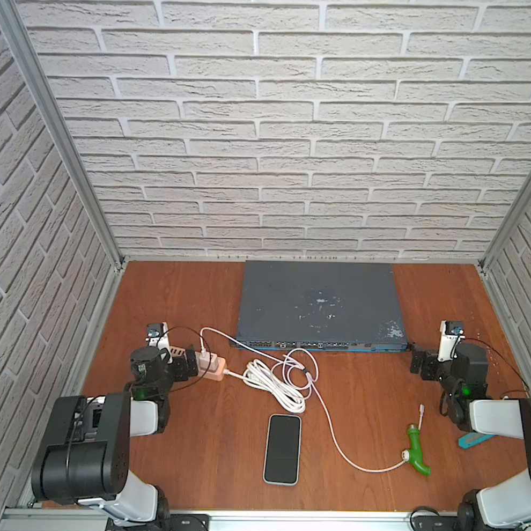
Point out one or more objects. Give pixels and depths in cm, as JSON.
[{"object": "green pipe tee fitting", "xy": [415, 451], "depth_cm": 84.7}, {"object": "black smartphone grey case", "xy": [282, 464], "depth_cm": 83.6}, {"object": "thin white charging cable", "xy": [310, 386], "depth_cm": 95.1}, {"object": "thick white power cord", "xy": [257, 373], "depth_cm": 93.3}, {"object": "teal utility knife", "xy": [471, 439], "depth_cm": 88.0}, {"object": "pink power strip", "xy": [217, 375], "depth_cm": 95.0}]
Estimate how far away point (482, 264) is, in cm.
125.9
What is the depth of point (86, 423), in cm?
52.4
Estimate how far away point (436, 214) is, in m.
1.134
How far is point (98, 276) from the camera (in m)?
1.175
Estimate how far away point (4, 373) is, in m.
0.767
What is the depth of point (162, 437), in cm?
88.1
